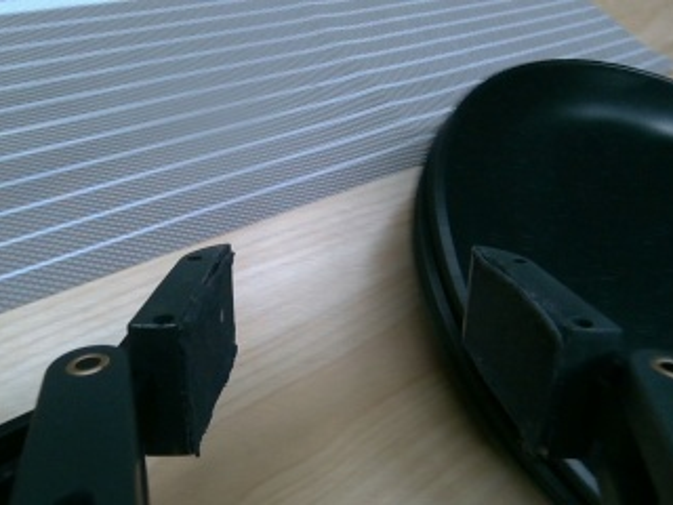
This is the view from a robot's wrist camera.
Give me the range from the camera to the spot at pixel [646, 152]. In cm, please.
22.4
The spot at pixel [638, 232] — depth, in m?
0.202
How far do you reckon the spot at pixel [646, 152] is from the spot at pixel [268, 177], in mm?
179
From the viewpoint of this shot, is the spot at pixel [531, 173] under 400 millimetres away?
yes
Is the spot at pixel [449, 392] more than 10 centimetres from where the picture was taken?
yes
